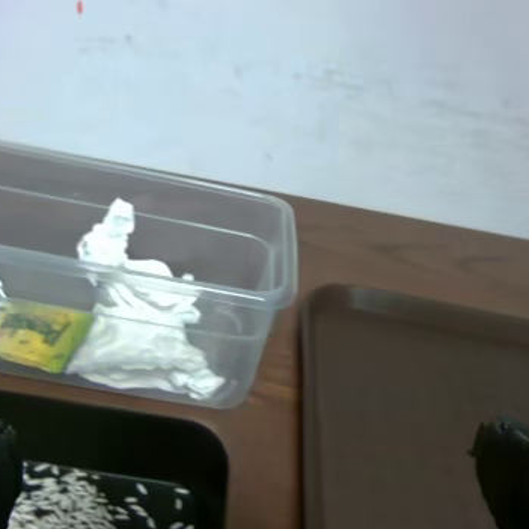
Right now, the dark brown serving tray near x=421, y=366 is 318 mm from the gripper tips.
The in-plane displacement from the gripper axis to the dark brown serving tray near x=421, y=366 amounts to 136 mm to the right and 161 mm down.
